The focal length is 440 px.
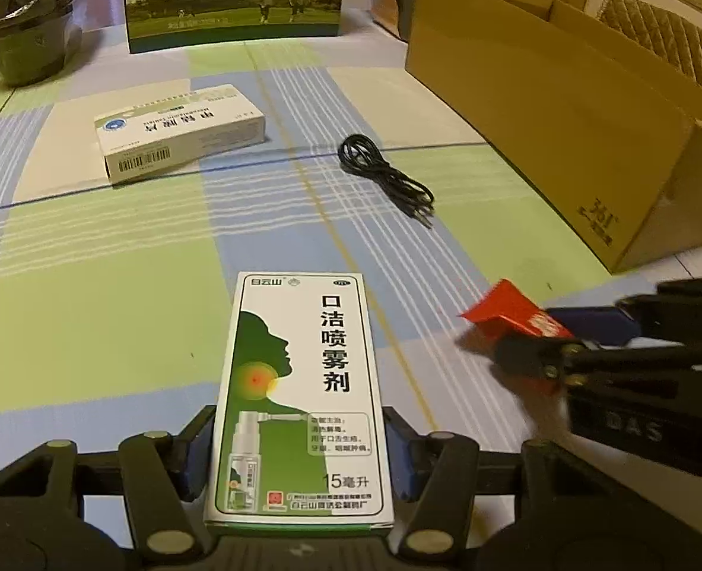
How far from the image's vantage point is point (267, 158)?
12.34 inches

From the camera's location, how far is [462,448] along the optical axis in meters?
0.092

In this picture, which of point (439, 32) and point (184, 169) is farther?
point (439, 32)

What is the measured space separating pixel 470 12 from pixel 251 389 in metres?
0.379

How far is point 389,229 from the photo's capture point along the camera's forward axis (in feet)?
0.910

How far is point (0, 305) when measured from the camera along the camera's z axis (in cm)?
19.3

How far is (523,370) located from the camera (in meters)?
0.184

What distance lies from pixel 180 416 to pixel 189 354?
3.3 centimetres

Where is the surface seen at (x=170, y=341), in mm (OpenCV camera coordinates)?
(-86, 27, 198)

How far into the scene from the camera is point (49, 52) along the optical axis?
36.8 cm

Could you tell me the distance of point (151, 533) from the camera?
5.7cm

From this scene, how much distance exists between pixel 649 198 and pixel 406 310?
0.181m

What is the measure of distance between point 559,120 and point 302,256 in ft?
0.729

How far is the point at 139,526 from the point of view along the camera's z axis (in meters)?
0.058

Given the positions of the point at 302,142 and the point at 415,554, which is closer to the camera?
the point at 415,554

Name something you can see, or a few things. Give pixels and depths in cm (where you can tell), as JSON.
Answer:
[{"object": "red candy packet", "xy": [508, 310], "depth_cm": 19.8}, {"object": "white pill box", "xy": [182, 135], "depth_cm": 28.1}, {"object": "open cardboard box", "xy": [575, 126], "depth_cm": 28.2}, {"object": "coiled black cable", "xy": [383, 173]}, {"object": "wrapped dark pot", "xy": [24, 19], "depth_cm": 30.7}, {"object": "checked tablecloth", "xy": [83, 310], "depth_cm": 20.1}]

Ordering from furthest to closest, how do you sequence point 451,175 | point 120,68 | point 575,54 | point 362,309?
1. point 120,68
2. point 451,175
3. point 575,54
4. point 362,309

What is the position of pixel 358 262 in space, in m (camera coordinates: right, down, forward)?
(0.004, -0.013, 0.253)
